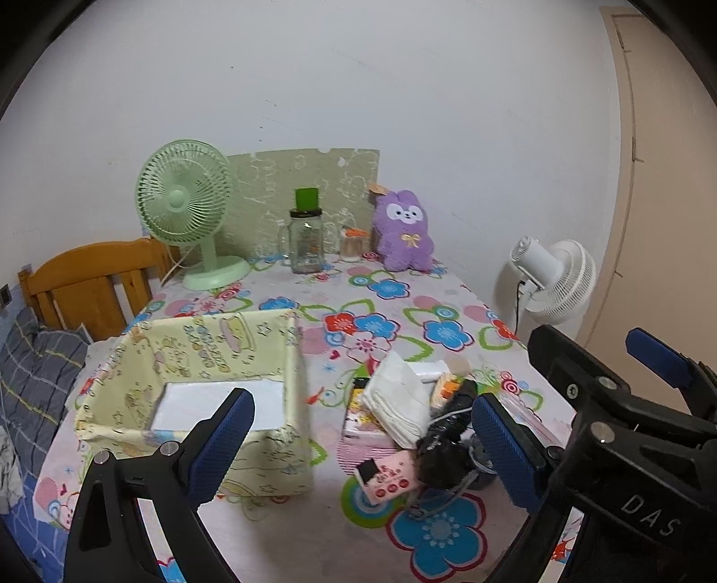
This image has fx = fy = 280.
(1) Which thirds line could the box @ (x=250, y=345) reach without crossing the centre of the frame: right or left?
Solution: left
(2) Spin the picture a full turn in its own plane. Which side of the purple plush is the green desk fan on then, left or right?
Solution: left
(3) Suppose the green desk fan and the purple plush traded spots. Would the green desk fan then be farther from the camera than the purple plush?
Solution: yes
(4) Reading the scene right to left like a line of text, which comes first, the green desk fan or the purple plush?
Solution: the purple plush
